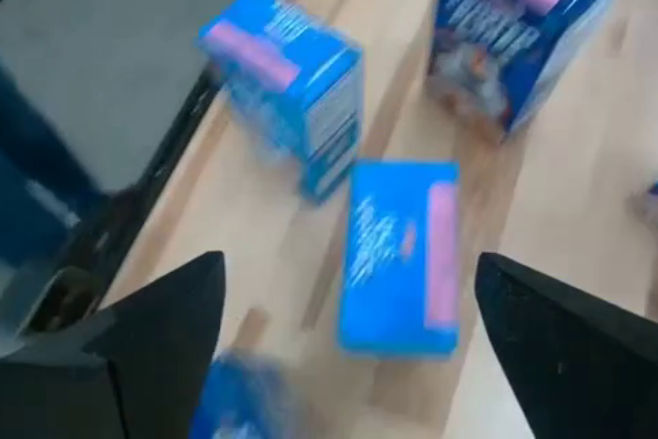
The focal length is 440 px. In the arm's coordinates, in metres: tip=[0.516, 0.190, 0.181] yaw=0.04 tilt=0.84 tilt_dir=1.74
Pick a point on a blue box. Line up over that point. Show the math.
Blue box: at (400, 256)
Where the gripper would land: (360, 311)
Gap right in the image ≈ 0.015 m
Gap up in the image ≈ 0.019 m
Image right, in the arm's axes = (cos(yaw), sin(yaw)) = (cos(0.04), sin(0.04)) = (0.999, 0.040)
Image up, in the arm's axes = (-sin(yaw), cos(yaw)) = (-0.040, 0.999)
Move = gap right × image right + gap up × image up = 0.015 × (0.999, 0.040) + 0.019 × (-0.040, 0.999) = (0.014, 0.020) m
New position = tip + move = (0.516, 0.190) + (0.014, 0.020) = (0.530, 0.210) m
Distance to move = √(0.014² + 0.020²) = 0.024 m
Already lined up (within 0.02 m)? 0.024 ≥ 0.02, so no
